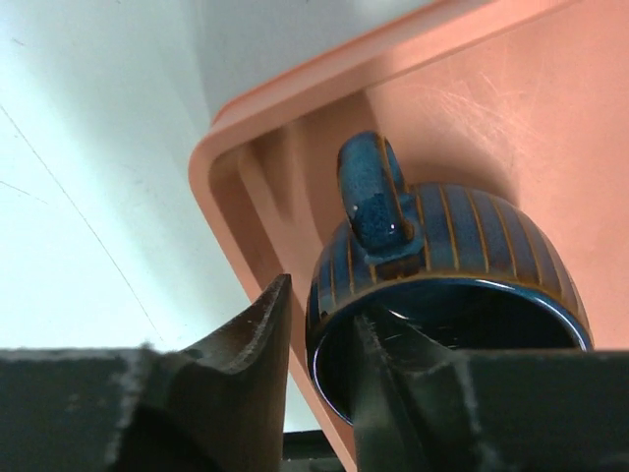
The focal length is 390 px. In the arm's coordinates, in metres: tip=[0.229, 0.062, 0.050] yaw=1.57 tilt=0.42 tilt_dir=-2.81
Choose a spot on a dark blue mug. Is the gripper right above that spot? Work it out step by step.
Dark blue mug: at (448, 256)
Spot straight below the gripper: (315, 281)
Error right in the picture ~ 0.040 m
Error up in the picture ~ 0.035 m
Picture right, in the arm's axes = (cos(yaw), sin(yaw)) = (cos(1.57), sin(1.57)) = (0.001, 1.000)
Picture up, in the arm's axes = (-sin(yaw), cos(yaw)) = (-1.000, 0.001)
Move = error right * picture right + error up * picture up = 0.040 * (0.001, 1.000) + 0.035 * (-1.000, 0.001) = (-0.035, 0.040) m
Target = tip + move = (0.229, 0.062) + (-0.035, 0.040) = (0.194, 0.102) m
Length of the move = sqrt((-0.035)**2 + 0.040**2) = 0.053 m
Lined up (within 0.02 m)? 0.053 >= 0.02, so no
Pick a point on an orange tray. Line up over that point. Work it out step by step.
Orange tray: at (501, 98)
Spot straight below the gripper: (315, 281)
Error right in the picture ~ 0.063 m
Error up in the picture ~ 0.065 m
Picture right, in the arm's axes = (cos(yaw), sin(yaw)) = (cos(1.57), sin(1.57)) = (0.001, 1.000)
Picture up, in the arm's axes = (-sin(yaw), cos(yaw)) = (-1.000, 0.001)
Move = error right * picture right + error up * picture up = 0.063 * (0.001, 1.000) + 0.065 * (-1.000, 0.001) = (-0.065, 0.063) m
Target = tip + move = (0.229, 0.062) + (-0.065, 0.063) = (0.164, 0.125) m
Length of the move = sqrt((-0.065)**2 + 0.063**2) = 0.091 m
Lined up already (within 0.02 m)? 0.091 >= 0.02, so no
